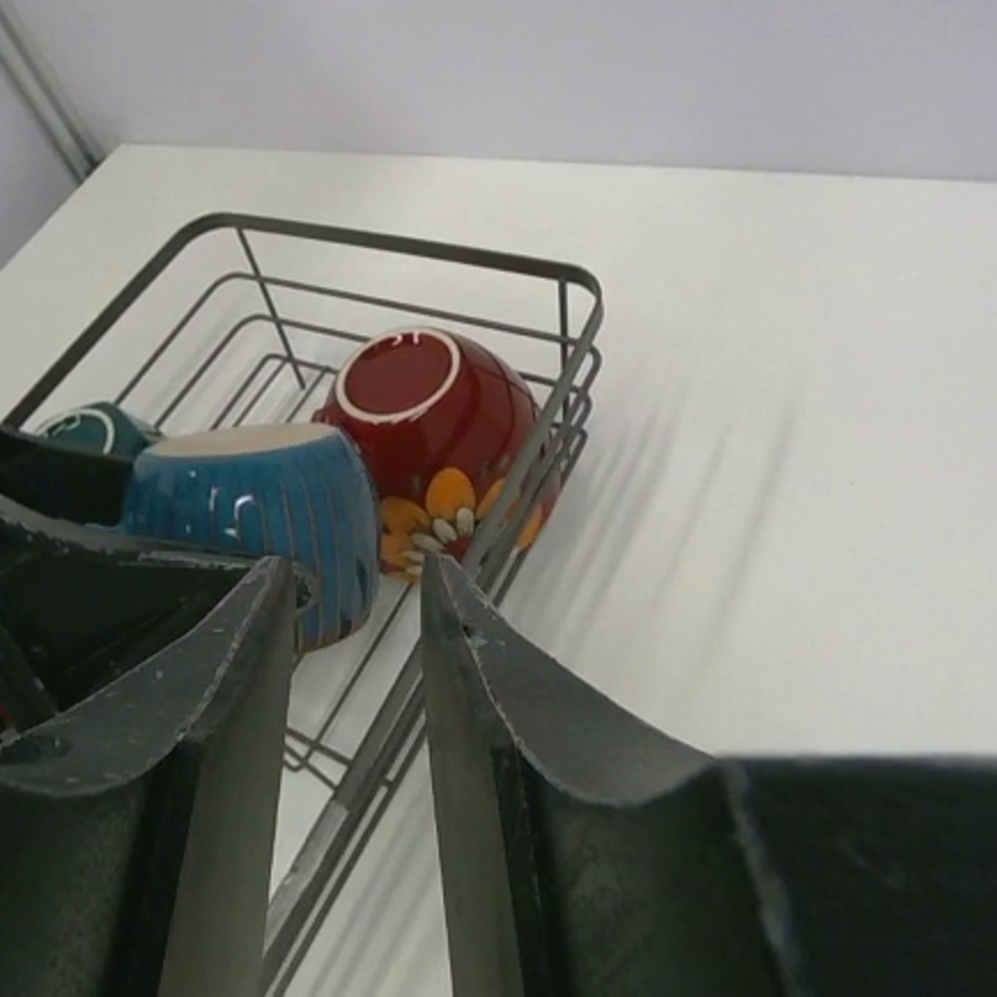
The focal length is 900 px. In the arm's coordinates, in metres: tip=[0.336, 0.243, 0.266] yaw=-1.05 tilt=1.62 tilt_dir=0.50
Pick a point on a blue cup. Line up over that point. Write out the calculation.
Blue cup: at (244, 490)
Spot straight below the gripper: (563, 958)
Error right in the picture ~ -0.056 m
Error up in the picture ~ 0.087 m
Picture right, in the arm's axes = (cos(yaw), sin(yaw)) = (cos(-1.05), sin(-1.05)) = (0.498, -0.867)
Picture up, in the arm's axes = (-sin(yaw), cos(yaw)) = (0.867, 0.498)
Move = error right * picture right + error up * picture up = -0.056 * (0.498, -0.867) + 0.087 * (0.867, 0.498) = (0.048, 0.092) m
New position = tip + move = (0.336, 0.243) + (0.048, 0.092) = (0.384, 0.335) m
Length of the move = sqrt(0.048**2 + 0.092**2) = 0.104 m
Lined up before the move (within 0.02 m)? 0.104 >= 0.02, so no
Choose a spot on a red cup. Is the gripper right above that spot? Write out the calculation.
Red cup: at (437, 412)
Spot straight below the gripper: (563, 958)
Error right in the picture ~ -0.011 m
Error up in the picture ~ 0.176 m
Picture right, in the arm's axes = (cos(yaw), sin(yaw)) = (cos(-1.05), sin(-1.05)) = (0.498, -0.867)
Picture up, in the arm's axes = (-sin(yaw), cos(yaw)) = (0.867, 0.498)
Move = error right * picture right + error up * picture up = -0.011 * (0.498, -0.867) + 0.176 * (0.867, 0.498) = (0.147, 0.097) m
New position = tip + move = (0.336, 0.243) + (0.147, 0.097) = (0.483, 0.340) m
Length of the move = sqrt(0.147**2 + 0.097**2) = 0.176 m
Lined up (within 0.02 m)? 0.176 >= 0.02, so no
